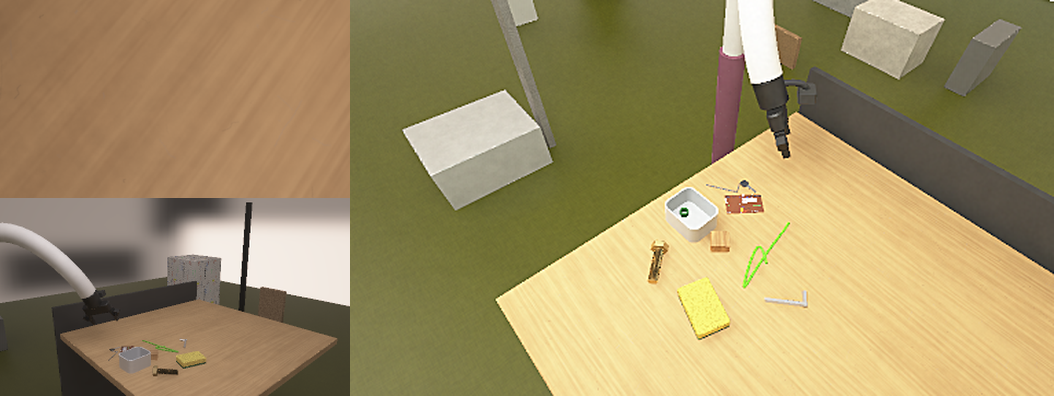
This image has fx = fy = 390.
Where along the depth axis is the spot at (338, 11), counting from the camera (cm)? Roughly is fine. Number only. -> 25
Need depth of the spot at (35, 189) from the camera. Give it in cm. Roughly is fine. Number only. -> 18
Does the spot at (343, 125) or the spot at (125, 134) sit farther from the camera? -> spot at (343, 125)
